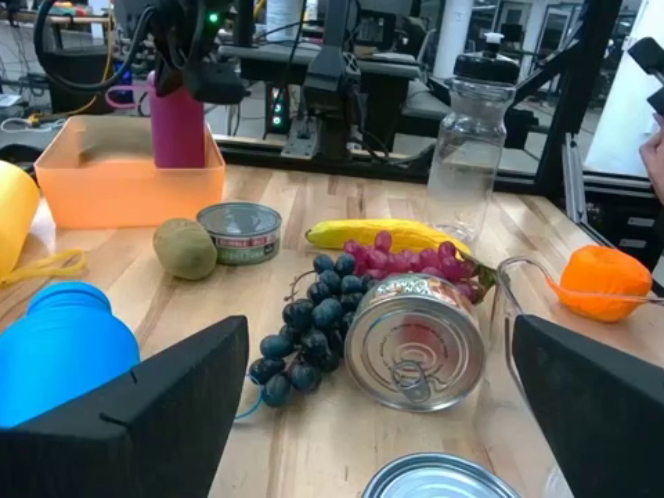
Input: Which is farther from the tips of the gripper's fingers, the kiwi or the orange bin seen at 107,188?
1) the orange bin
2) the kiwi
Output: 1) the orange bin
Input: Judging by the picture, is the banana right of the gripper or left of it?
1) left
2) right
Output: 2) right
